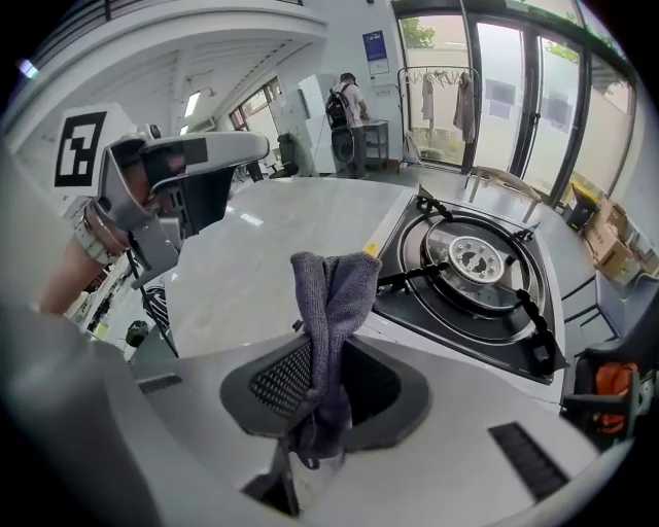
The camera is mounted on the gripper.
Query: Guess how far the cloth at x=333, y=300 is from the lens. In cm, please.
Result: It's about 9.4 cm away.
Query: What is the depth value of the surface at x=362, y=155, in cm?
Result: Estimated at 185.8 cm.
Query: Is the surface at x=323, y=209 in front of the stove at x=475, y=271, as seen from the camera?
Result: no
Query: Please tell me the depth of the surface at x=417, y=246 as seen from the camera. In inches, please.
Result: It's about 6.5 in away.
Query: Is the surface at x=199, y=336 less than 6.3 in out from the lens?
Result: no
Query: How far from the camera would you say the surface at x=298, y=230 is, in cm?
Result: About 37.5 cm.
